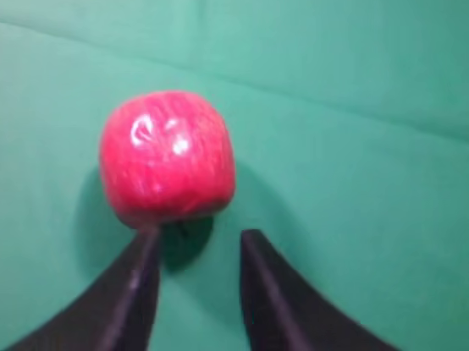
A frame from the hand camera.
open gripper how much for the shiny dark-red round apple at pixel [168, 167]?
It measures about 6 centimeters.
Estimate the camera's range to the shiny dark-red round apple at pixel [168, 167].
About 22 centimeters.
